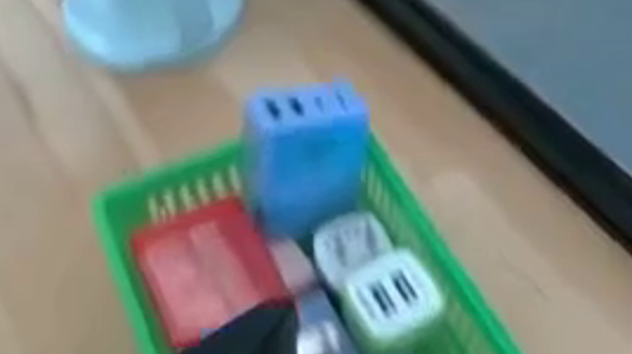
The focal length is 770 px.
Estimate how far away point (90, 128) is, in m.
0.40
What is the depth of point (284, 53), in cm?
42.9
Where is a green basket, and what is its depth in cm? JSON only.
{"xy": [319, 329], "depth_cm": 26.5}
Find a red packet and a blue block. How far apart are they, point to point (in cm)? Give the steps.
Red packet: pixel (201, 279), depth ≈ 27.5 cm
Blue block: pixel (303, 145), depth ≈ 29.2 cm
Gap across the image ≈ 6.0 cm
Depth gap = 29.2 − 27.5 = 1.7 cm
Distance = √(gap across the image² + depth gap²) = √(6.0² + 1.7²) = 6.2 cm
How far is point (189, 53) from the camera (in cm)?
42.2
